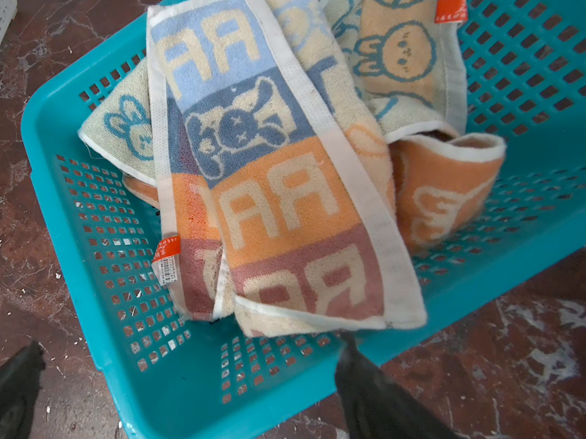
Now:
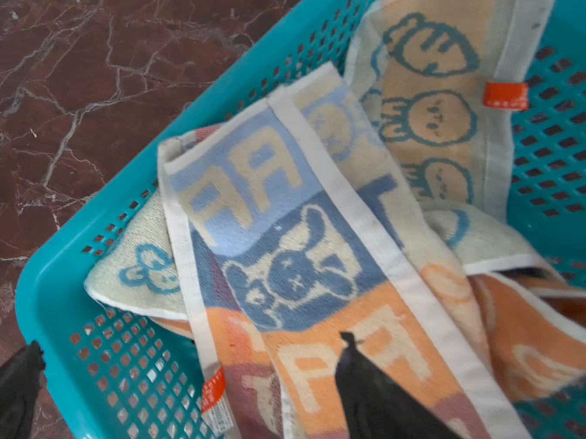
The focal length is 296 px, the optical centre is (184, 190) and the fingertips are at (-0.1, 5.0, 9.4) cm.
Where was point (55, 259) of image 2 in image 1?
[58, 90]
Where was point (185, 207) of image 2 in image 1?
[159, 56]
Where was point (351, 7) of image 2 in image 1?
out of view
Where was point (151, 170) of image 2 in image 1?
[142, 34]
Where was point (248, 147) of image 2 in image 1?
[217, 19]
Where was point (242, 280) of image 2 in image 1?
[197, 128]
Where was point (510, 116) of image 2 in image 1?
[456, 31]
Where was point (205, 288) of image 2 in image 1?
[171, 149]
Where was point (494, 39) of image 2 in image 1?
out of view
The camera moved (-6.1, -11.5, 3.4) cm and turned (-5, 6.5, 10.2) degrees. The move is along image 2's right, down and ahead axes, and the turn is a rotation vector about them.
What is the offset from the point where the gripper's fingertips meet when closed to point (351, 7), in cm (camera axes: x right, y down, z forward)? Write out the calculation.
Match in image 1: out of view, so can't triangulate
Estimated depth: about 20.2 cm
Right of the camera: about 11.5 cm
Down from the camera: about -11.8 cm
From the fingertips = (right, down, depth) - fingertips = (11.5, -11.8, 20.2) - (-0.1, 5.0, 9.4) = (11.6, -16.8, 10.8) cm
Would the fingertips close on that exact spot? no
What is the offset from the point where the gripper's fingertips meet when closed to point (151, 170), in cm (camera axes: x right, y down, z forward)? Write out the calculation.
Match in image 1: (142, 34)
Lens distortion: small, but non-square pixels can throw off triangulation
Estimated depth: about 18.6 cm
Right of the camera = (x - centre x) * depth / focal length = (151 - 184) * 18.6 / 296 = -2.1 cm
Down from the camera = (y - centre y) * depth / focal length = (170 - 190) * 18.6 / 296 = -1.3 cm
From the fingertips = (right, down, depth) - fingertips = (-2.1, -1.3, 18.6) - (-0.1, 5.0, 9.4) = (-2.0, -6.3, 9.2) cm
Would the fingertips close on that exact spot? no
